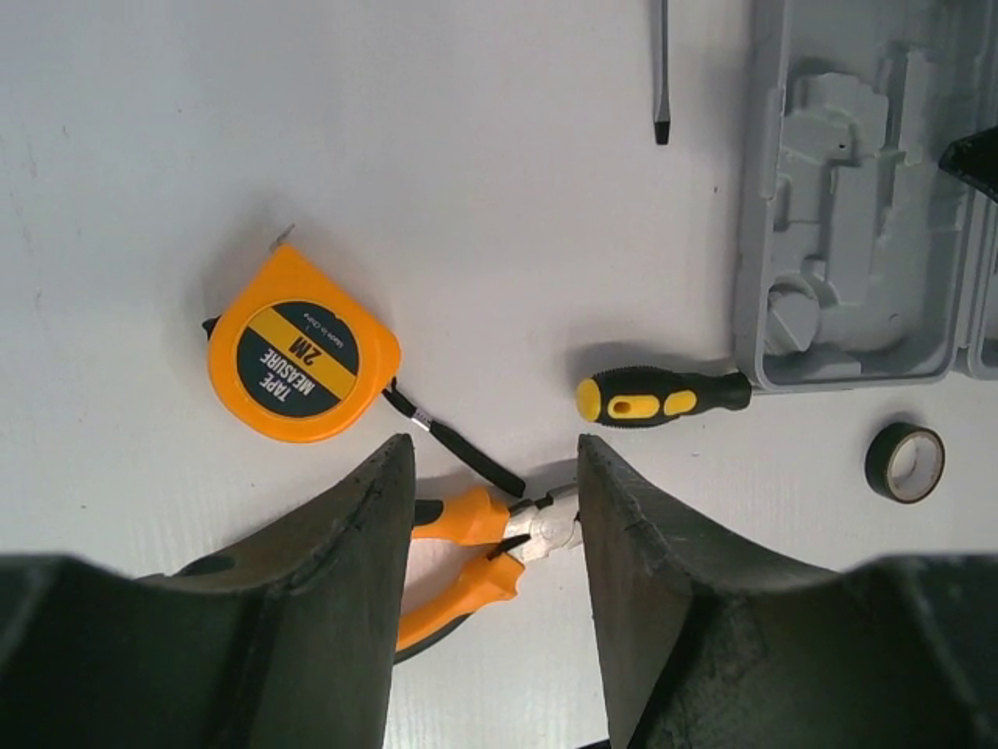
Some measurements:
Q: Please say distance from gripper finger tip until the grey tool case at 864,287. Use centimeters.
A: approx. 23.0 cm
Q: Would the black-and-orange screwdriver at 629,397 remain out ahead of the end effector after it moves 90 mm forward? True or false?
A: false
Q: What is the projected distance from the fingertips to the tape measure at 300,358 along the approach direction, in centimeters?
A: approx. 5.7 cm
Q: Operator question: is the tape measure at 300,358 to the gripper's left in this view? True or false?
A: true
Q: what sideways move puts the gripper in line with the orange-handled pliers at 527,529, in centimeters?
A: right by 1.2 cm
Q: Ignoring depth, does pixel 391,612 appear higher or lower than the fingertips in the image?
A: lower
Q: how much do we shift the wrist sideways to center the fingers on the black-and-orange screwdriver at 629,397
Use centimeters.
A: right by 5.4 cm
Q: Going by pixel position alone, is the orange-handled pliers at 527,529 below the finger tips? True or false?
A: true
